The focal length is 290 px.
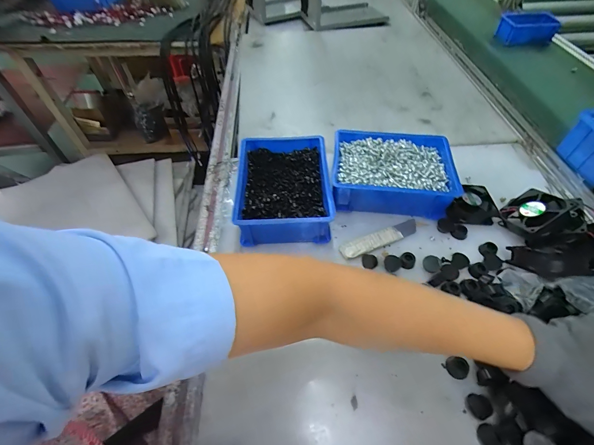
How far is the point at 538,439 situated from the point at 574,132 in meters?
0.523

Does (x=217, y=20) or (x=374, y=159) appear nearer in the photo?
(x=374, y=159)

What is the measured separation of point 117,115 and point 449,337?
136.7 centimetres

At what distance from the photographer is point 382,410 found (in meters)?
0.323

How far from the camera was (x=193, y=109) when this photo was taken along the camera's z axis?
120.7 cm

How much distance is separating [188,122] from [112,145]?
1.140ft

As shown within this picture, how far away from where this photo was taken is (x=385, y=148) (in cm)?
51.5

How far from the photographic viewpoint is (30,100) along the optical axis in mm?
1016

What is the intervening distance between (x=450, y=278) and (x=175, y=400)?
1.249ft

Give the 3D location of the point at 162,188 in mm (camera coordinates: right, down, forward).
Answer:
(-546, -139, 1191)

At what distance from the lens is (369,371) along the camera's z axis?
0.346m

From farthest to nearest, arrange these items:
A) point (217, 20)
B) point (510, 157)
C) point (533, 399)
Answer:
point (217, 20), point (510, 157), point (533, 399)

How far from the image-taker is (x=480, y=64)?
809 millimetres

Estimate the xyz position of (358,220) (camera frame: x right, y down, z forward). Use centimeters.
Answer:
(10.3, -0.3, 49.1)

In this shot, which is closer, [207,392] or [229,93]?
[207,392]

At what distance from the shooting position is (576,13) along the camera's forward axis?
1.071m

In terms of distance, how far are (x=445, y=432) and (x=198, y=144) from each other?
1.232 meters

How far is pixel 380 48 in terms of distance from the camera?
870mm

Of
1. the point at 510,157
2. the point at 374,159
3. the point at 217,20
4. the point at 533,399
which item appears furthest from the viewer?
the point at 217,20

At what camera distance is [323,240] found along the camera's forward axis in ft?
1.484

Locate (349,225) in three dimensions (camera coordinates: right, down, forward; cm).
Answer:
(8.7, 0.5, 48.4)

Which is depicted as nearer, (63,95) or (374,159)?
(374,159)

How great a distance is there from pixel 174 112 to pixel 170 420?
1173mm
